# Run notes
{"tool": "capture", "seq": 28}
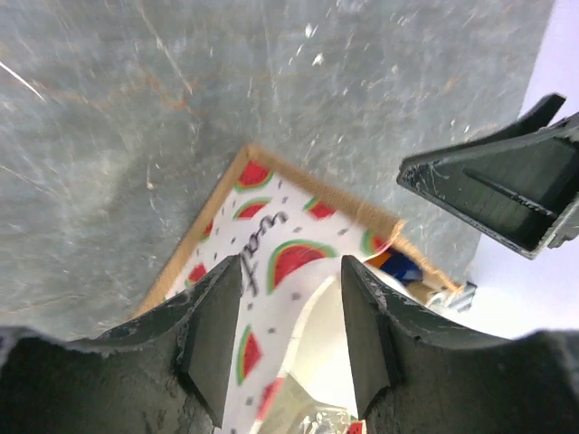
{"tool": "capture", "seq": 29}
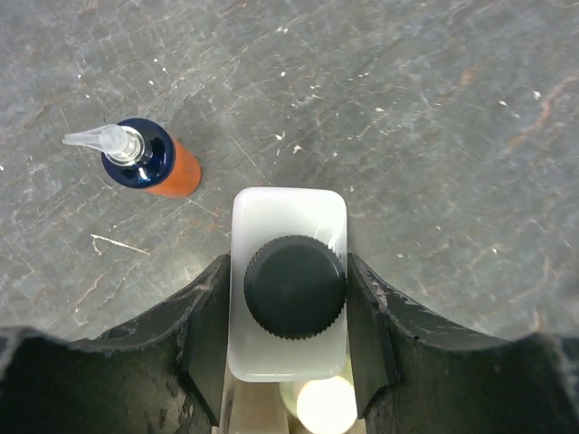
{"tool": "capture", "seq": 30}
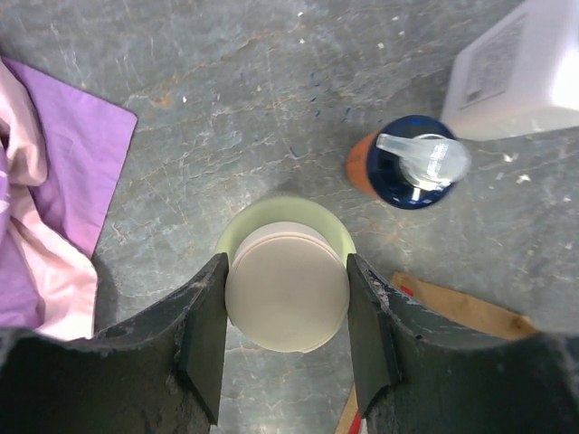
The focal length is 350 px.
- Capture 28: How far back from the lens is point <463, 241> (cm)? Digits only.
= 65
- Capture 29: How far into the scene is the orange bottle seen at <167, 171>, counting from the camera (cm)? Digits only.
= 28
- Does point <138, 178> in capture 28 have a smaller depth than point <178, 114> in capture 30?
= yes
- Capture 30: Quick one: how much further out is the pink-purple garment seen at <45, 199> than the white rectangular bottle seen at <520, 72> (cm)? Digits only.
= 15
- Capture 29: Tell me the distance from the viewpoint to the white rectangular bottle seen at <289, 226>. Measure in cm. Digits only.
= 13
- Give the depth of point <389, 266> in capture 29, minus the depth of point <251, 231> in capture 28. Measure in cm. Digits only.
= 19
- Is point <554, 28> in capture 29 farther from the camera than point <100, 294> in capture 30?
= yes
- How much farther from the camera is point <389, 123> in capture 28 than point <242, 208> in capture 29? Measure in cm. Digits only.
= 26
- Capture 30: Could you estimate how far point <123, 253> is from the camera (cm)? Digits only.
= 36
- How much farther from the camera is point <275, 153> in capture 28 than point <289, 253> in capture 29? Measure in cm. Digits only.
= 19
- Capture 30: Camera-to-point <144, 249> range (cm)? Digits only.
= 36
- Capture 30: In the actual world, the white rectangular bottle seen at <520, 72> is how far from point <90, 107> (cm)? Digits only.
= 36
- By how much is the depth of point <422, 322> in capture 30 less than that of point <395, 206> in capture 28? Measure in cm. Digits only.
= 38
